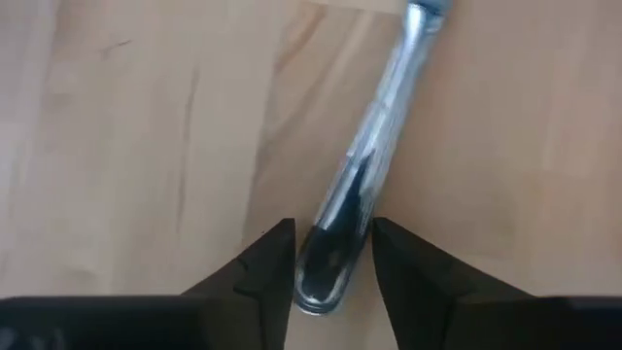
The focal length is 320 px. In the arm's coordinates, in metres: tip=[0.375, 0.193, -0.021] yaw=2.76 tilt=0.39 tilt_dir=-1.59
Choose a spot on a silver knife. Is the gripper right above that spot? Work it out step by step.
Silver knife: at (362, 185)
Going straight down, the gripper lands at: (338, 230)
Gap right in the image ≈ 0.008 m
Gap up in the image ≈ 0.016 m
Image right, in the arm's axes = (cos(yaw), sin(yaw)) = (cos(2.76), sin(2.76)) = (-0.928, 0.372)
Image up, in the arm's axes = (-sin(yaw), cos(yaw)) = (-0.372, -0.928)
Move = gap right × image right + gap up × image up = 0.008 × (-0.928, 0.372) + 0.016 × (-0.372, -0.928) = (-0.013, -0.012) m
Target = tip + move = (0.375, 0.193) + (-0.013, -0.012) = (0.362, 0.181) m
Distance to move = √((-0.013)² + (-0.012)²) = 0.018 m
Lined up (within 0.02 m)? 0.018 < 0.02, so yes
